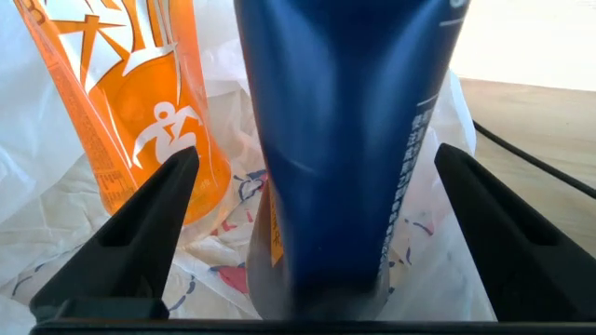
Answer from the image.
distance from camera to the surface at <541, 91>	34 cm.
measured depth of the surface at <535, 160>	23 cm.
range the surface at <194, 274> to the surface at <95, 100>	9 cm.
nearest pick (the surface at <573, 34>, the surface at <154, 182>)	The surface at <154, 182>.
